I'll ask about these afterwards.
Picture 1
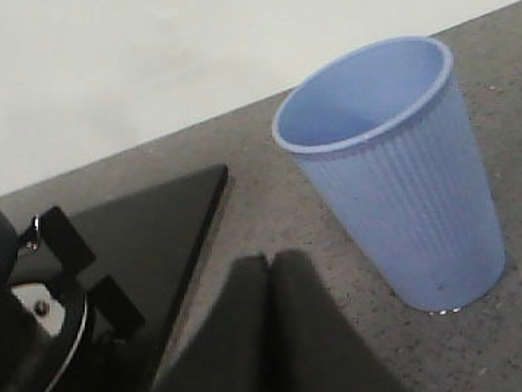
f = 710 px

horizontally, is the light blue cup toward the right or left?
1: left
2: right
2
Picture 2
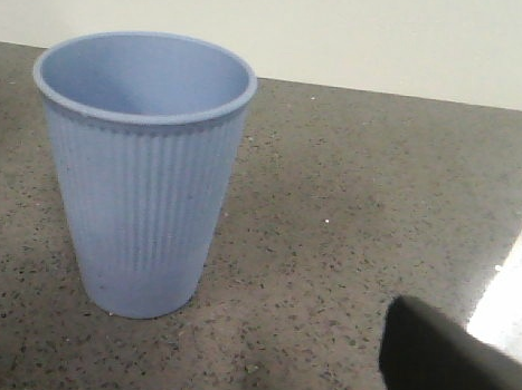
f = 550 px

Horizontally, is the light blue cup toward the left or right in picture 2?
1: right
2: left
2
